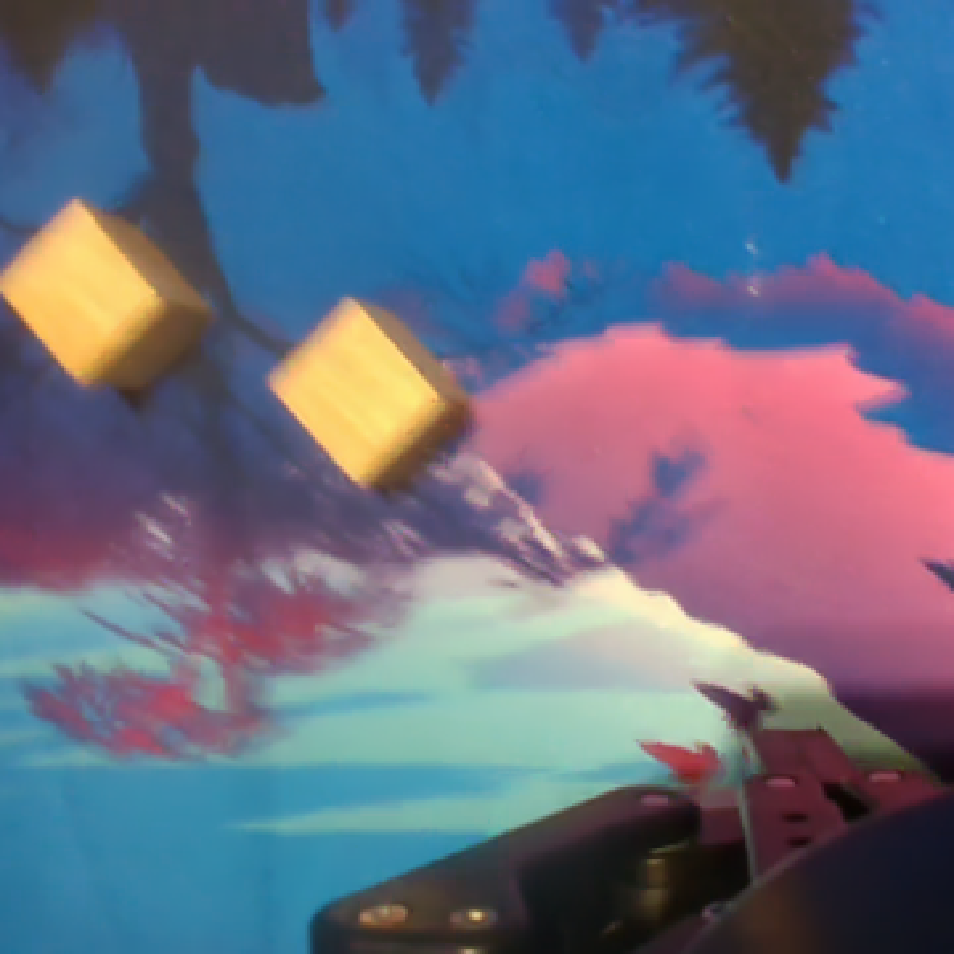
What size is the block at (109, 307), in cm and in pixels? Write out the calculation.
True span ≈ 4.4 cm
Edge pixels: (41, 233), (167, 369)
Apparent span = √((167 - 41)² + (369 - 233)²) = 185 px
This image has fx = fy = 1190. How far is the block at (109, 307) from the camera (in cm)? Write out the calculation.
Distance from the camera = focal length × true span / apparent span = 1190 × 4.4 / 185 = 28.3 cm
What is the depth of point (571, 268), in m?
0.30
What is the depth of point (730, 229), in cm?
29.2
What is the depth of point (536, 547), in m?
0.30
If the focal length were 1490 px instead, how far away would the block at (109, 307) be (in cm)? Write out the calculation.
Distance from the camera = focal length × true span / apparent span = 1490 × 4.4 / 185 = 35.4 cm
